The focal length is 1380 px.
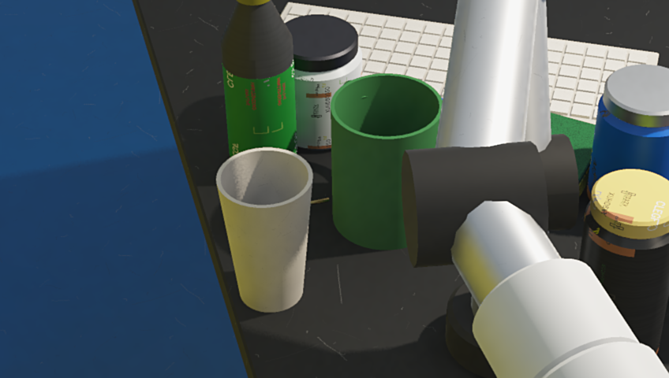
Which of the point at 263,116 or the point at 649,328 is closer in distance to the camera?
the point at 649,328

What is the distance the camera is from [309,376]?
97.9 centimetres

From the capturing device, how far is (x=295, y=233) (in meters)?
0.982

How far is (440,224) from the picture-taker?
27.98 inches

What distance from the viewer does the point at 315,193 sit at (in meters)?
1.139

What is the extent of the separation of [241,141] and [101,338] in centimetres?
85.1

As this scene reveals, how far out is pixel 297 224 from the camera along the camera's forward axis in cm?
97.8

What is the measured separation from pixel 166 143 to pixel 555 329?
164.8 cm

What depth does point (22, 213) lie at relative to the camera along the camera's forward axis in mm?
2112

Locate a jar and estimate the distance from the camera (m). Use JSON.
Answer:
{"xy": [632, 124], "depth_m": 1.042}

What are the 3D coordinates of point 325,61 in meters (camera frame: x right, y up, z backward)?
(-0.007, 0.104, -1.124)

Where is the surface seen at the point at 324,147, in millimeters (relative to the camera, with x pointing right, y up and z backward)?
(-8, 35, -1175)

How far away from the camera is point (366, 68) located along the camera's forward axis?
125.0cm

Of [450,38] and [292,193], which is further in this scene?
[450,38]

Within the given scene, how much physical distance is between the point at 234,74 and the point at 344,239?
0.512ft

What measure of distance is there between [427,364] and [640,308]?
157 millimetres

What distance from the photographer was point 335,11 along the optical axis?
1326 millimetres

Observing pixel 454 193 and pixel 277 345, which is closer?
pixel 454 193
